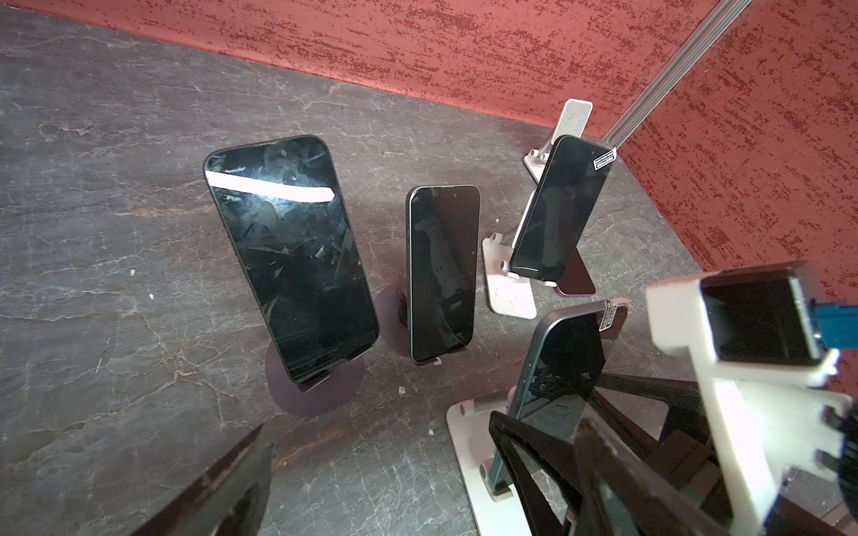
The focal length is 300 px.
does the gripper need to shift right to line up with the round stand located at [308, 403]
No.

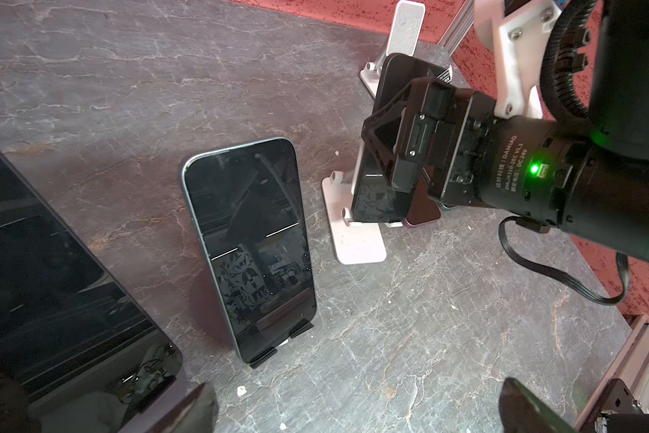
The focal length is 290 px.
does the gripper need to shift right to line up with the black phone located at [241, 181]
No.

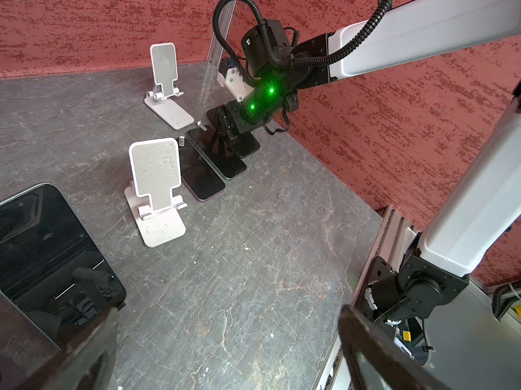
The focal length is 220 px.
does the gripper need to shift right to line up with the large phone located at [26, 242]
No.

